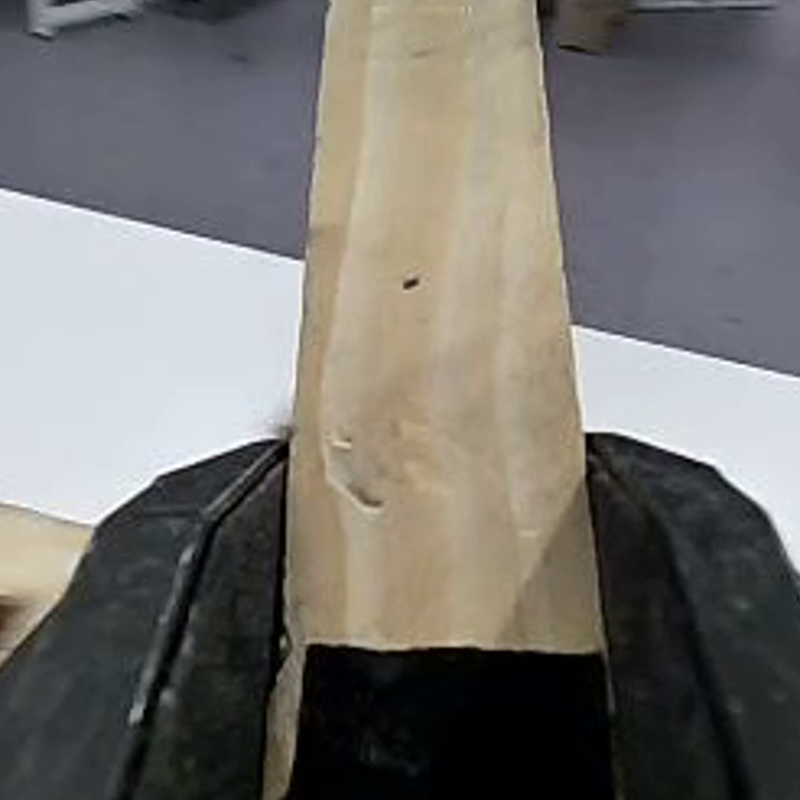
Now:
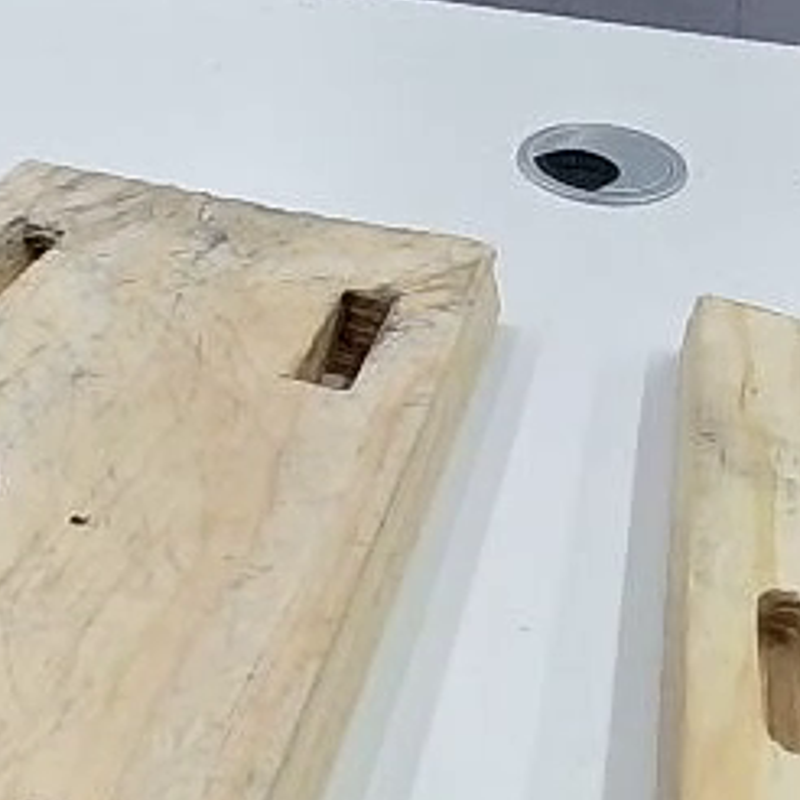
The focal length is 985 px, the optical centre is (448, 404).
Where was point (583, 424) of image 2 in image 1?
hidden
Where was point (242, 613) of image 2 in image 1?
out of view
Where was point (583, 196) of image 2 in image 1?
hidden
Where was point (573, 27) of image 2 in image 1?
hidden
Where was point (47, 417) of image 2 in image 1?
out of view
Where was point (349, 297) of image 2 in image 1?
out of view
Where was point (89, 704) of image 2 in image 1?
out of view
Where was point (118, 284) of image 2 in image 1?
out of view
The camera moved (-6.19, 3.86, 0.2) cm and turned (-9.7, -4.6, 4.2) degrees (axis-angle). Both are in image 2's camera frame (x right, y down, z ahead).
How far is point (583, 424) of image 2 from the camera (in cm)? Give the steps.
Same point in image 1: hidden, so can't triangulate
Depth ≈ 24.2 cm
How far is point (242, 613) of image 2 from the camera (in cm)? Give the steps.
Same point in image 1: out of view, so can't triangulate
Depth ≈ 16.5 cm
